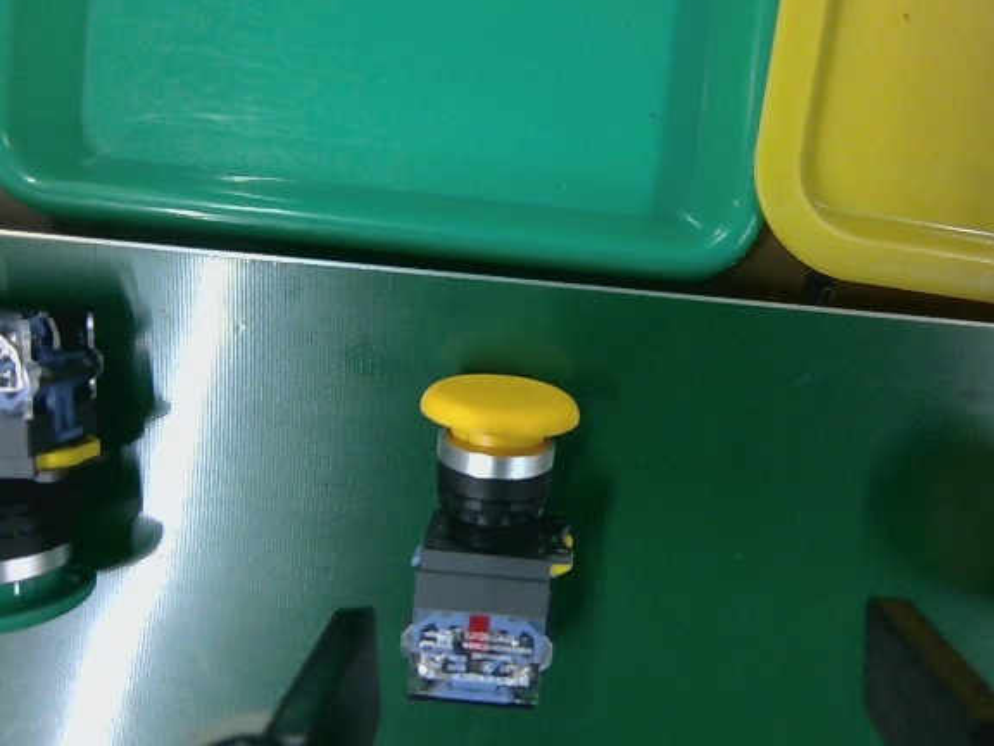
fingertips to the yellow button at (501, 413) under 4 centimeters?
=> No.
